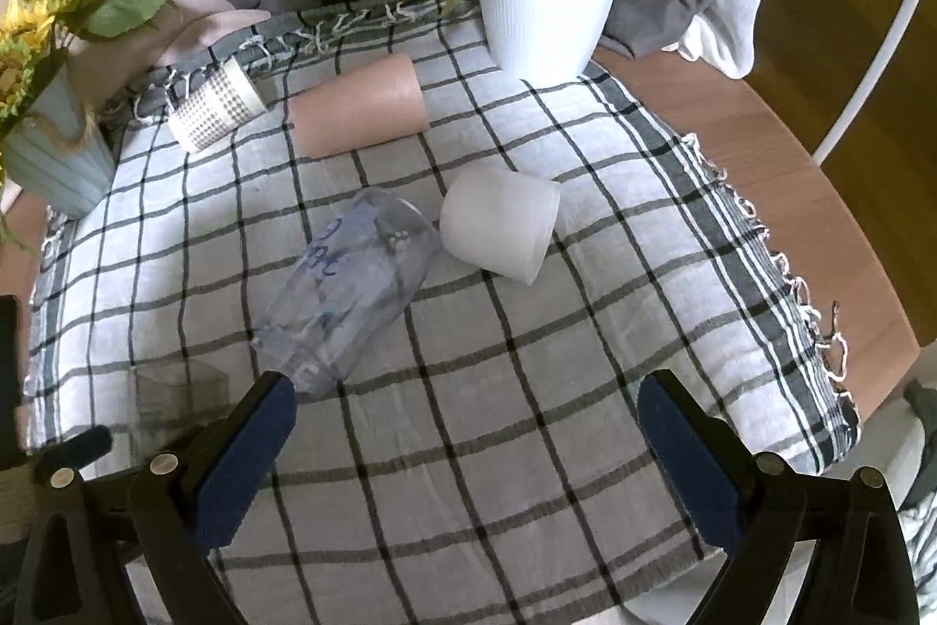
### Checking: how far is the white plant pot located at (545, 1) from the white cup located at (499, 213)? Measure in mm. Tell me briefly.
Roughly 205 millimetres in a straight line.

### The white cup located at (499, 213) less wide than 40 millimetres? True or false?
false

### Give me the depth of the checked cloth located at (477, 491). Measure in mm. Tell me briefly.
I'd say 217 millimetres.

